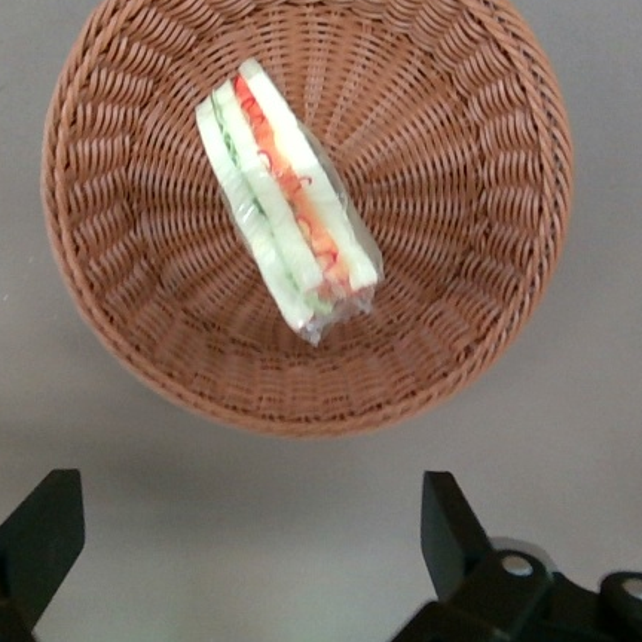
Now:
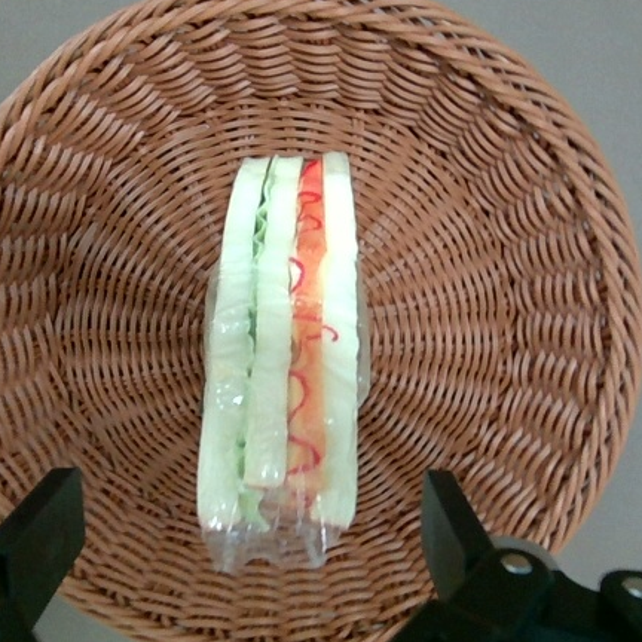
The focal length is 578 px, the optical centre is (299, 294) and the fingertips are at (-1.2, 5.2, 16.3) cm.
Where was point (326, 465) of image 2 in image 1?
[342, 255]
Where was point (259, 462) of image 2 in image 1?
[305, 277]
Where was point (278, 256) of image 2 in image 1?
[250, 155]
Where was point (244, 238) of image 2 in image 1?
[224, 159]
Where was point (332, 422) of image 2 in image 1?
[331, 229]
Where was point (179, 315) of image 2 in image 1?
[218, 210]
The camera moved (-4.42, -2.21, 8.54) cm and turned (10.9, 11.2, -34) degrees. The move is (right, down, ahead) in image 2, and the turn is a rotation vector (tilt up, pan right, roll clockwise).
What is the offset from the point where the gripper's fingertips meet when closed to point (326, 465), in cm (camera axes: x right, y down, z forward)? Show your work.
Same point in image 1: (342, 255)
Lens distortion: small
Without the rotation = (342, 255) rotated by (-10.9, -11.2, 34) degrees = (217, 357)
Shift in x = 217 - 326 = -109 px
Pixels from centre = 217 - 299 = -82 px
Depth = (focal length · move right - pixels from centre · move ahead) / shift = (578 · (-4.42) - (-82) · 8.54) / (-109) = (-2554.76 - (-700.28)) / (-109) = -1854.48 / (-109) = 17.0 cm
Right of the camera = (x - centre x) · depth / focal length = (326 - 299) · 17.0 / 578 = 0.8 cm
Down from the camera = (y - centre y) · depth / focal length = (465 - 294) · 17.0 / 578 = 5.0 cm
Offset = (right, down, depth) - fingertips = (0.8, 5.0, 17.0) - (-1.2, 5.2, 16.3) = (2.0, -0.2, 0.7) cm
Between the fingers? maybe
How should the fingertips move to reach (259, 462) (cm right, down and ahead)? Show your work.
Same point in image 1: (305, 277)
Lens distortion: small
Without the rotation = (305, 277) rotated by (-10.9, -11.2, 34) degrees = (173, 355)
Shift in y = 355 - 462 = -107 px
Pixels from centre = 355 - 294 = 61 px
Depth = (focal length · move down - pixels from centre · move ahead) / shift = (578 · (-2.21) - 61 · 8.54) / (-107) = (-1277.38 - 520.94) / (-107) = -1798.32 / (-107) = 16.8 cm
Right of the camera = (x - centre x) · depth / focal length = (259 - 299) · 16.8 / 578 = -1.2 cm
Down from the camera = (y - centre y) · depth / focal length = (462 - 294) · 16.8 / 578 = 4.9 cm
Offset = (right, down, depth) - fingertips = (-1.2, 4.9, 16.8) - (-1.2, 5.2, 16.3) = (0.0, -0.3, 0.5) cm
Between the fingers? maybe
